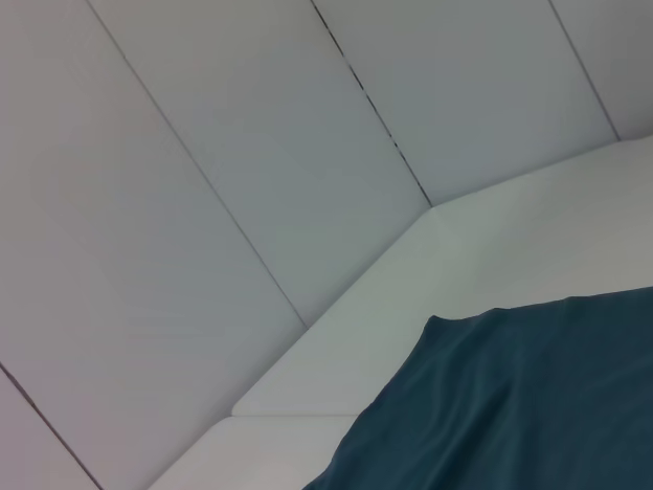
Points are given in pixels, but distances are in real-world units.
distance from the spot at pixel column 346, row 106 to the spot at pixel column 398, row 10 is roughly 19 cm
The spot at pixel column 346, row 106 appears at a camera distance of 118 cm.
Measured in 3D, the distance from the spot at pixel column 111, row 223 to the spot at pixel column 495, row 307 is 52 cm.
